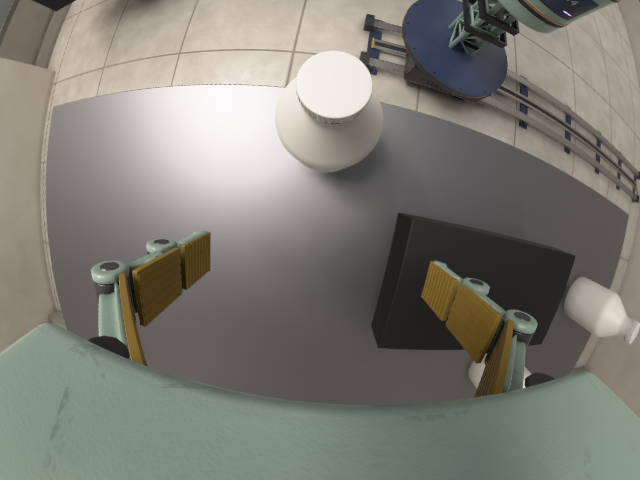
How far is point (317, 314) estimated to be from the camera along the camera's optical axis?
0.426 m

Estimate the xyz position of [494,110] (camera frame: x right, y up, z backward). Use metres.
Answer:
(0.902, 0.669, -1.014)

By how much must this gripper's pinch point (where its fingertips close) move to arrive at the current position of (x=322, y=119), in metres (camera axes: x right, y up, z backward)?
(0.002, 0.100, 0.039)

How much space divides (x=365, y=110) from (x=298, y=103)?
56 mm

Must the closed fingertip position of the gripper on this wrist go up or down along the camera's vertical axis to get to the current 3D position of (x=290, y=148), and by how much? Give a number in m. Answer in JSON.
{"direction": "up", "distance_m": 0.108}

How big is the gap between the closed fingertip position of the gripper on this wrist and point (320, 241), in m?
0.198

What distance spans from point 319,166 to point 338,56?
11.6 cm

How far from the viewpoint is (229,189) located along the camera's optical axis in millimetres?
377

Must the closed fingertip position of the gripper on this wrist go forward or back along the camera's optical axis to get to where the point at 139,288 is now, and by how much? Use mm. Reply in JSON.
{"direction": "back", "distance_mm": 94}

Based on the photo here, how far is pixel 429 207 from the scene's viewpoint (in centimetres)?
38.3

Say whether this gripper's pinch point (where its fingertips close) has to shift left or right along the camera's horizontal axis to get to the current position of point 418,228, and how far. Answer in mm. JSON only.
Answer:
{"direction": "right", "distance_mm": 115}

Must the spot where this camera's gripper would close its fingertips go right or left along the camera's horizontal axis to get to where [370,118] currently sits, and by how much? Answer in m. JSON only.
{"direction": "right", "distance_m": 0.044}

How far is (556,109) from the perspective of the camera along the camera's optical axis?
980 mm

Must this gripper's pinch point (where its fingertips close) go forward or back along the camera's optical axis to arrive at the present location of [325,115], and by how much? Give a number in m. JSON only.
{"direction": "back", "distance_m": 0.049}

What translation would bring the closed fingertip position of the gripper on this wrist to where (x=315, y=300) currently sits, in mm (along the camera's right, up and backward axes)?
(-7, -79, -221)

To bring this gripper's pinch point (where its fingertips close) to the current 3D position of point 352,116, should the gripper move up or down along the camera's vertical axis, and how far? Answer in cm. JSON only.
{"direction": "up", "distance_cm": 10.0}

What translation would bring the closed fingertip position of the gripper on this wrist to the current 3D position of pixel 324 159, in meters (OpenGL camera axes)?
(0.004, 0.095, -0.033)

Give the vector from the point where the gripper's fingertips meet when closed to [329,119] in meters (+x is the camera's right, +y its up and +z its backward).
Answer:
(0.006, 0.097, 0.046)

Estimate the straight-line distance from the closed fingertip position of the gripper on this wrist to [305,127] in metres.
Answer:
0.114
